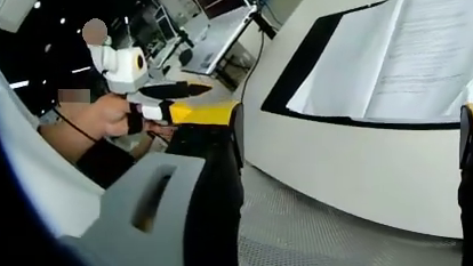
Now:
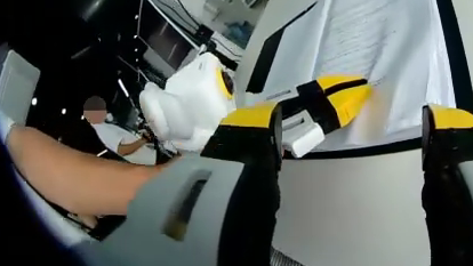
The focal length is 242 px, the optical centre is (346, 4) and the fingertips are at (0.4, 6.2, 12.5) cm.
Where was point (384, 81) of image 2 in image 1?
[449, 80]
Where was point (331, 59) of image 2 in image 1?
[401, 55]
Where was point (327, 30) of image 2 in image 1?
[398, 31]
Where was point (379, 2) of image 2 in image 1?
[449, 22]
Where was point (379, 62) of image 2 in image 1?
[445, 66]
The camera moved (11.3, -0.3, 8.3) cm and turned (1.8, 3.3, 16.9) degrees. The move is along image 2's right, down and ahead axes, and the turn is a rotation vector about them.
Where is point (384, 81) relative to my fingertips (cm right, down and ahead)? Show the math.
Same point in image 1: (449, 80)
Lens distortion: too large to triangulate
Depth ≈ 21.8 cm
Right of the camera ≈ 3.5 cm
Down from the camera ≈ 7.3 cm
From the fingertips = (right, down, depth) - fingertips = (3.5, 7.3, 21.8) - (0.4, 6.2, 12.5) = (3.1, 1.1, 9.3) cm
Between the fingers? no
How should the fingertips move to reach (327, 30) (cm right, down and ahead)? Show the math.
Same point in image 1: (398, 31)
Lens distortion: small
With the camera's turn undone = (398, 31) rotated by (-1.8, -3.3, -16.9) degrees = (391, 24)
Disparity in x = 391 - 327 = 64 px
Pixels from centre = 391 - 346 = 45 px
Depth = (focal length * move right - pixels from centre * move ahead) / disparity = (242 * 11.3 - 45 * 8.3) / 64 = (2734.6 - 373.5) / 64 = 2361.1 / 64 = 36.9 cm
Right of the camera = (x - centre x) * depth / focal length = (327 - 346) * 36.9 / 242 = -2.9 cm
Down from the camera = (y - centre y) * depth / focal length = (30 - 4) * 36.9 / 242 = 4.0 cm
From the fingertips = (right, down, depth) - fingertips = (-2.9, 4.0, 36.9) - (0.4, 6.2, 12.5) = (-3.3, -2.2, 24.4) cm
Between the fingers? no
